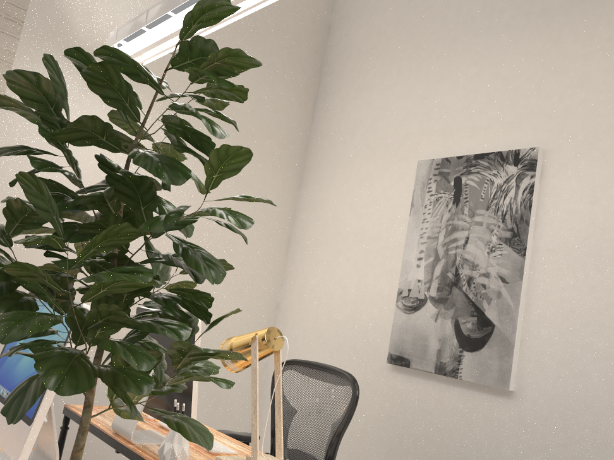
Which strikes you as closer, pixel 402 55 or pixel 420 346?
pixel 420 346

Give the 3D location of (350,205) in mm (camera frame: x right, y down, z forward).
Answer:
(288, -161, 3676)

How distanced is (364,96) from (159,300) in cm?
322

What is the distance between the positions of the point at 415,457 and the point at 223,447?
118 centimetres

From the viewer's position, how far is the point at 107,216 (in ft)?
2.64

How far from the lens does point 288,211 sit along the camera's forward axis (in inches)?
159

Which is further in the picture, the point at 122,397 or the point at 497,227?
the point at 497,227

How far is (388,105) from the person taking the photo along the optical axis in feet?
12.0

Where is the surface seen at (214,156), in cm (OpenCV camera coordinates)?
(-13, -10, 79)

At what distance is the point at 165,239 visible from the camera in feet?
11.1

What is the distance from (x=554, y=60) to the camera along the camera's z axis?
286cm

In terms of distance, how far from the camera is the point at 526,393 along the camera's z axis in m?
2.54

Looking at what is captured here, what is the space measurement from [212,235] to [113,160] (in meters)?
0.78

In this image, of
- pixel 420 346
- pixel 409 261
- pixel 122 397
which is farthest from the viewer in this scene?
pixel 409 261

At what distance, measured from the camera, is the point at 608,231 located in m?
2.46

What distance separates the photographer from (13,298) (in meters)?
0.78

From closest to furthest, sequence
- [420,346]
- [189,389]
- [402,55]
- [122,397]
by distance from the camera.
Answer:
[122,397] → [189,389] → [420,346] → [402,55]

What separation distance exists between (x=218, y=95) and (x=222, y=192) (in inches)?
109

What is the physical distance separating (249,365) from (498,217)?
1.56m

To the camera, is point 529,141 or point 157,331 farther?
point 529,141

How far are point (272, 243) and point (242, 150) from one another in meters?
3.16

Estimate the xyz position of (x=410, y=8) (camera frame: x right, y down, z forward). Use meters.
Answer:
(0.68, -1.46, 3.72)

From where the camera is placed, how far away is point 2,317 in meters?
0.65
